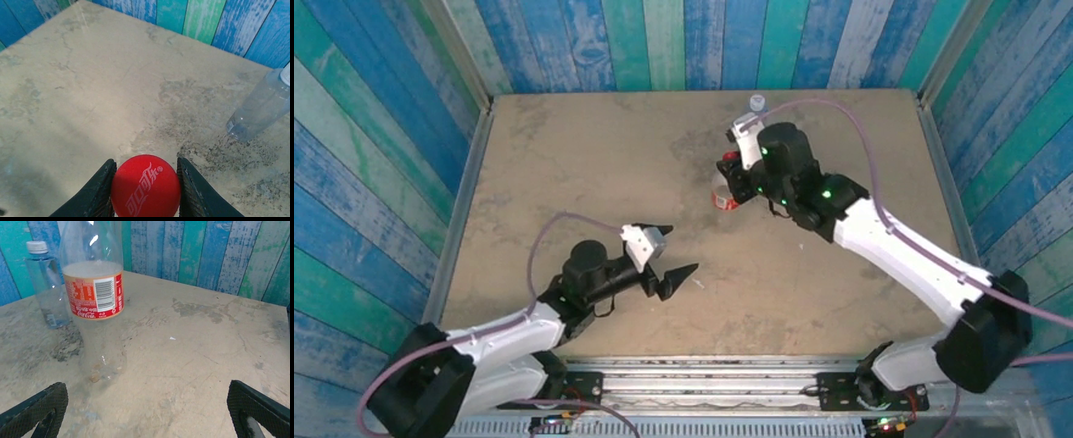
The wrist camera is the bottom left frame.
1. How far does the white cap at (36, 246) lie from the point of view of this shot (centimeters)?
approximately 32.1 centimeters
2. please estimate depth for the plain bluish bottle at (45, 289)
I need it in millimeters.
approximately 357 millimeters
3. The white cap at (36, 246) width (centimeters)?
approximately 2.2 centimeters
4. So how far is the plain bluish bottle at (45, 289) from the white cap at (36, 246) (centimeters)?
approximately 7.8 centimeters
